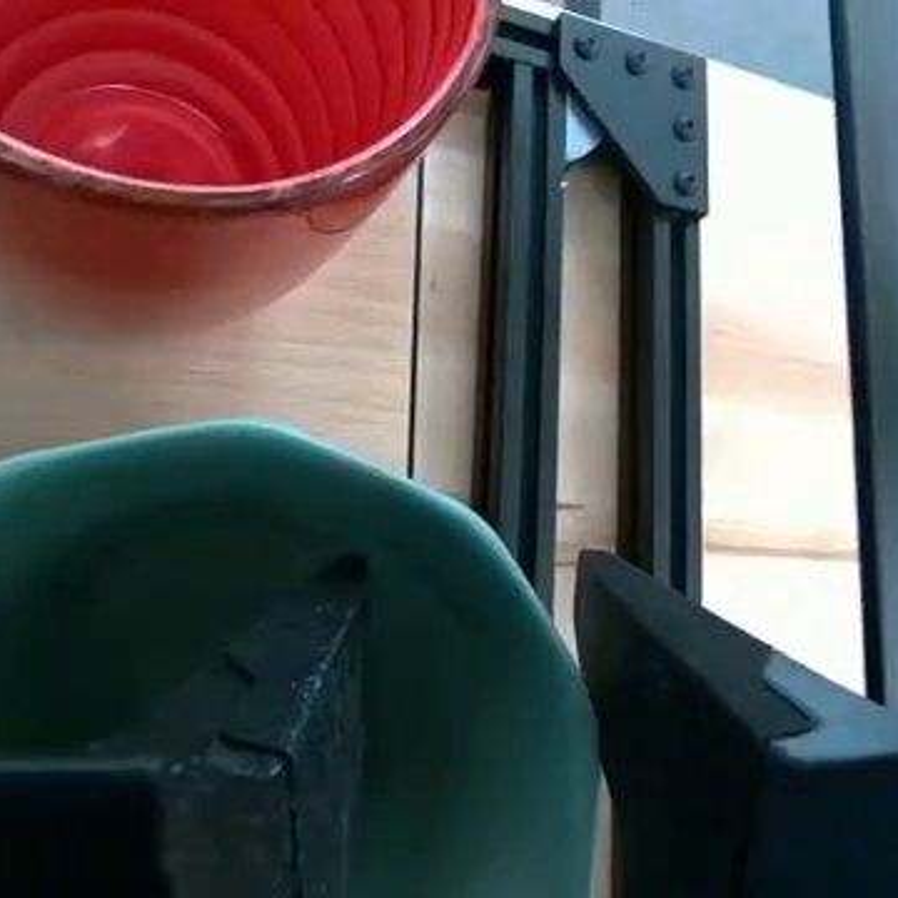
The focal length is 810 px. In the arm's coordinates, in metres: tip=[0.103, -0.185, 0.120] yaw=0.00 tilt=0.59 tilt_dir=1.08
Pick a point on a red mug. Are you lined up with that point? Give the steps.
Red mug: pixel (148, 150)
Where the gripper would land: (481, 588)
Gap right in the picture ~ -0.047 m
Gap up in the picture ~ 0.097 m
Picture right, in the arm's axes = (cos(yaw), sin(yaw)) = (cos(0.00), sin(0.00)) = (1.000, 0.000)
Picture up, in the arm's axes = (-sin(yaw), cos(yaw)) = (0.000, 1.000)
Move = gap right * picture right + gap up * picture up = -0.047 * (1.000, 0.000) + 0.097 * (0.000, 1.000) = (-0.047, 0.097) m
Target = tip + move = (0.103, -0.185) + (-0.047, 0.097) = (0.056, -0.088) m
Distance to move = sqrt((-0.047)**2 + 0.097**2) = 0.108 m
Lined up (within 0.02 m)? 0.108 >= 0.02, so no
